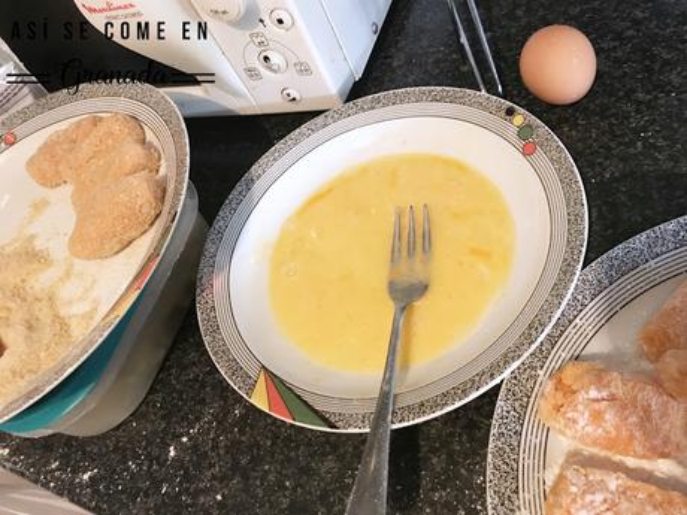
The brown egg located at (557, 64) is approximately 45 millimeters in width.
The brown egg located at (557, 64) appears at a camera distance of 619 millimeters.
